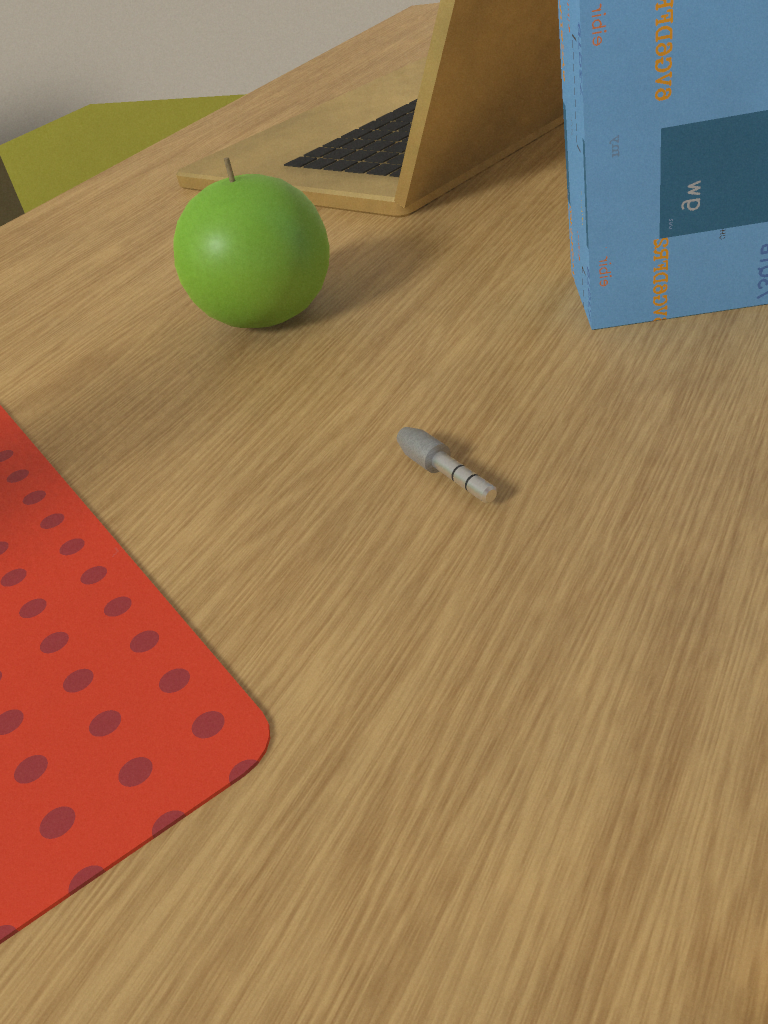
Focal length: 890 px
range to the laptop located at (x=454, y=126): 49 cm
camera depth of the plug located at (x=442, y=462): 30 cm
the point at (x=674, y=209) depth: 34 cm
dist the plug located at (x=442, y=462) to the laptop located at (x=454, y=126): 27 cm
